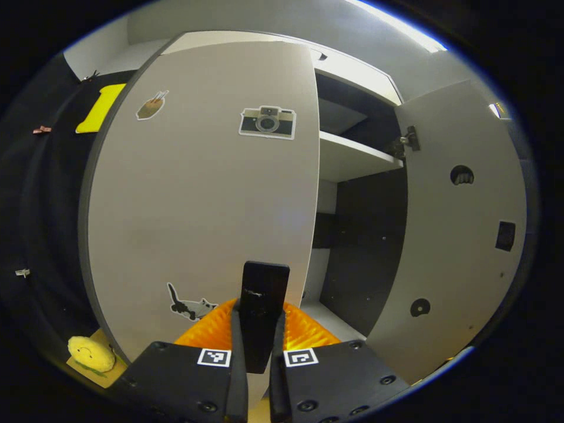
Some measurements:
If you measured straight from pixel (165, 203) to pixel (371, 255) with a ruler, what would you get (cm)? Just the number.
41.9
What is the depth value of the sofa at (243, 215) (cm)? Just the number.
Sofa not found
